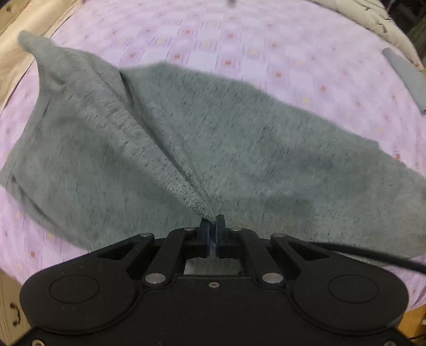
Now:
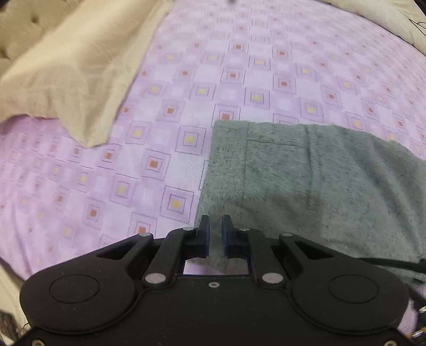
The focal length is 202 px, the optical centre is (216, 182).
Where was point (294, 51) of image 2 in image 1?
[138, 33]
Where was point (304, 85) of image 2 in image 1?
[124, 59]
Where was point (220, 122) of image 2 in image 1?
moved
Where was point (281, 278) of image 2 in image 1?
on the gripper
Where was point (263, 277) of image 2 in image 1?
on the gripper
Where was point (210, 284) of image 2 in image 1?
on the gripper
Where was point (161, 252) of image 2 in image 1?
on the gripper
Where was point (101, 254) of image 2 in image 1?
on the gripper
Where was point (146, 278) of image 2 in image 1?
on the gripper
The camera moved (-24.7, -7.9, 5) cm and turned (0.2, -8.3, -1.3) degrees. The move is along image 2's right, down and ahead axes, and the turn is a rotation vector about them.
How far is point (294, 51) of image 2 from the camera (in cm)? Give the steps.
Same point in image 1: (138, 33)
Lens distortion: too large to triangulate
Depth by eye ~ 28.2 cm
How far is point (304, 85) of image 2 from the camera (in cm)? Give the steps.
Same point in image 1: (124, 59)
Lens distortion: too large to triangulate
Depth by eye ~ 25.3 cm
